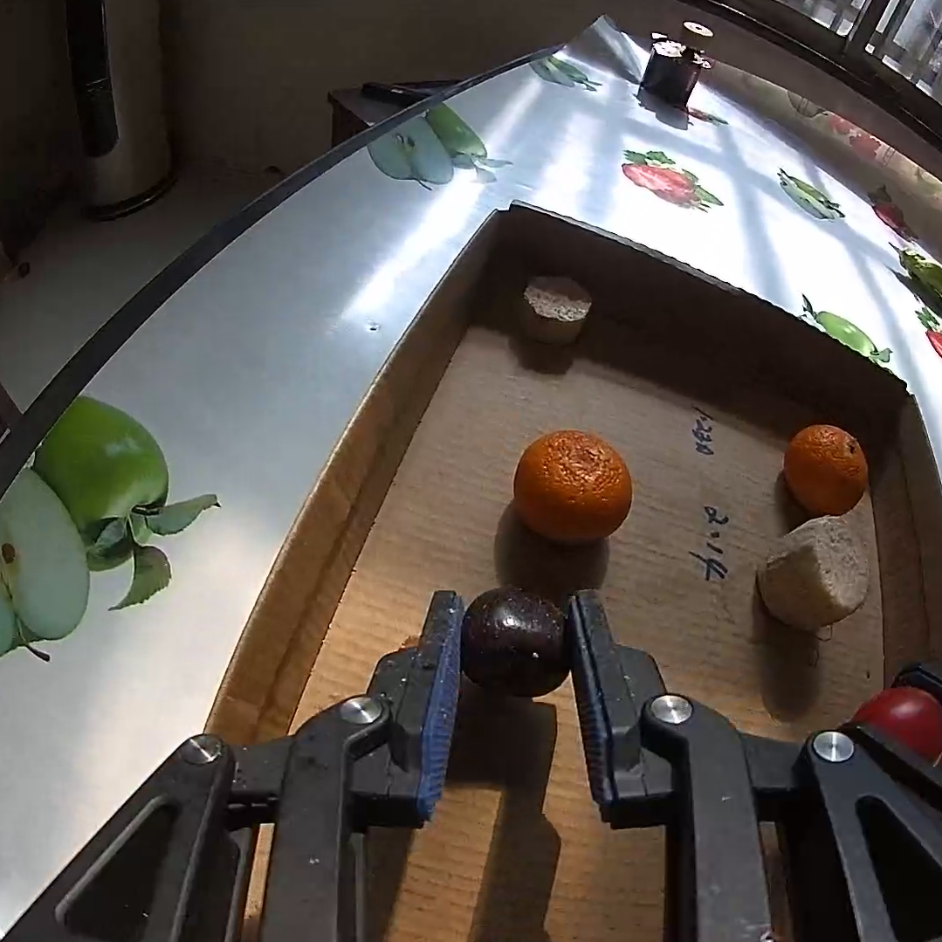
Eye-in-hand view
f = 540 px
[request] Quick check: width of the orange at pixel (570, 478)? Roughly is fine. Tell me briefly.
[reply] Roughly 3 cm.
[request] How far does the orange at pixel (570, 478) lie from the point of view of this shot? Roughly is fine. Tell me briefly.
[reply] About 14 cm.
[request] Please give distance of the red tomato at pixel (904, 715) from the orange at pixel (570, 478). Roughly is fine. Tell me briefly.
[reply] I'd say 11 cm.
